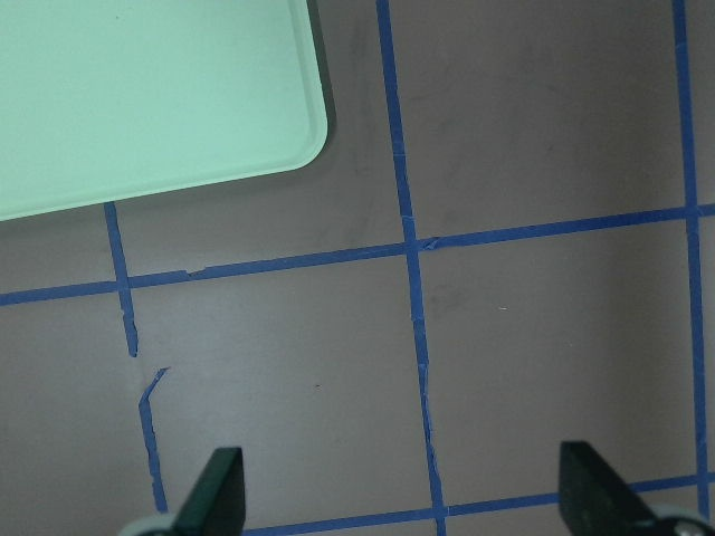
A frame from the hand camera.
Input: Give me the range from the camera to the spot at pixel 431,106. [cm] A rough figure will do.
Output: 42 cm.
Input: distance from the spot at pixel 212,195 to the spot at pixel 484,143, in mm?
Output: It comes to 226 mm.
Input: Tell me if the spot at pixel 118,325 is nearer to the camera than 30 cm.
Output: nope
